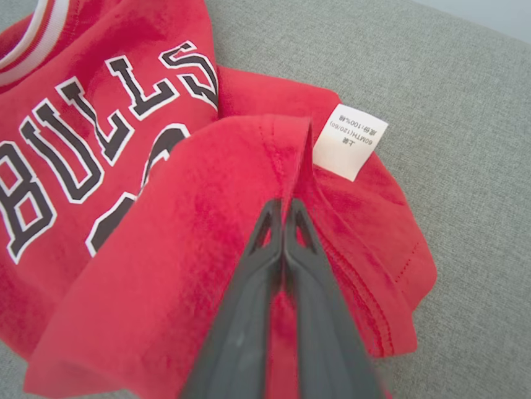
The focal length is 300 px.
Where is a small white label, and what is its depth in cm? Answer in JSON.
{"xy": [349, 140], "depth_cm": 14.1}
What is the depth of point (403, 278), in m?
0.14
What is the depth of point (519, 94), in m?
0.19
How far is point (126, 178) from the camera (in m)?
0.16
